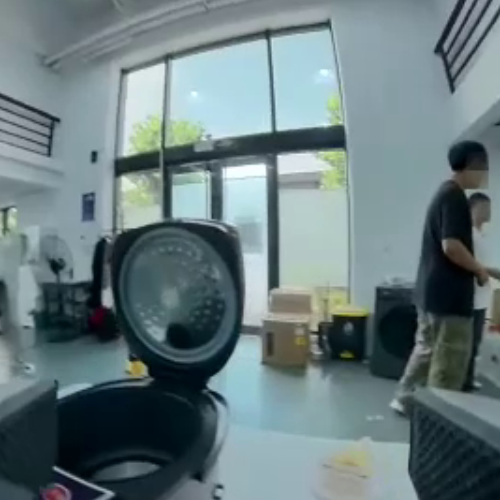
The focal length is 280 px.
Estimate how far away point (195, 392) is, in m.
0.44
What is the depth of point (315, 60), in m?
3.41
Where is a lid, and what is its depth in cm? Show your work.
Position in the image: (178, 272)
Edges: (178, 221), (178, 379)
Apparent span = 379 - 221 = 158 px
Actual span ≈ 26.9 cm
Distance = focal length × actual span / apparent span = 280 × 26.9 / 158 = 47.7 cm
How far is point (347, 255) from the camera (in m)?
3.36
